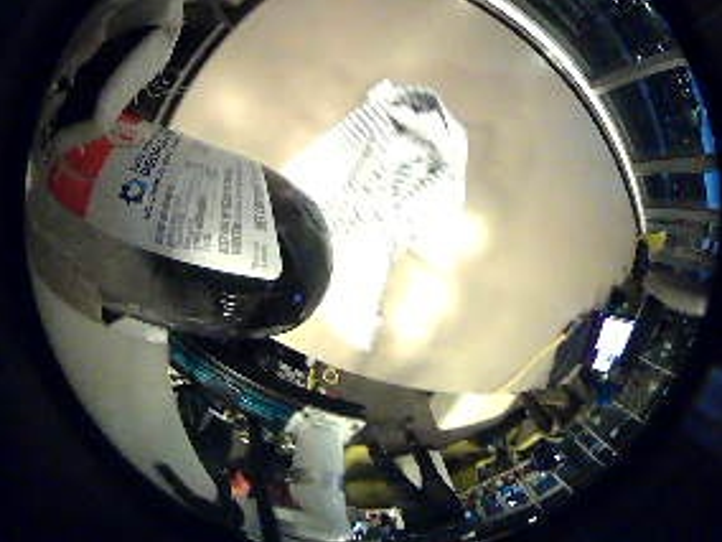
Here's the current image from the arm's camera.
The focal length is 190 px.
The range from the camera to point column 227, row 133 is 9.7in.
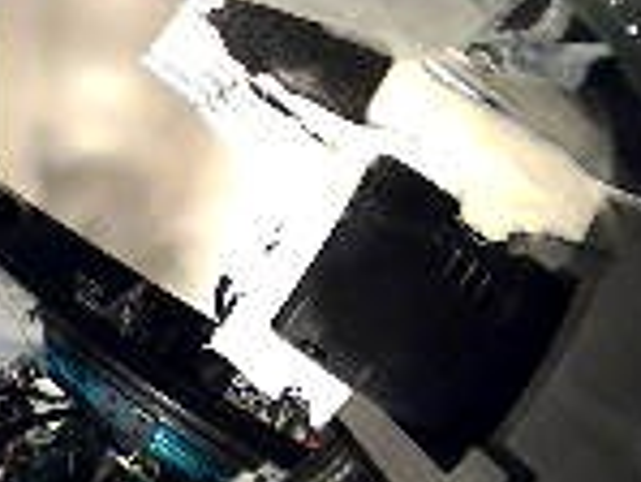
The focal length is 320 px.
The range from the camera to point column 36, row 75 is 9.9in.
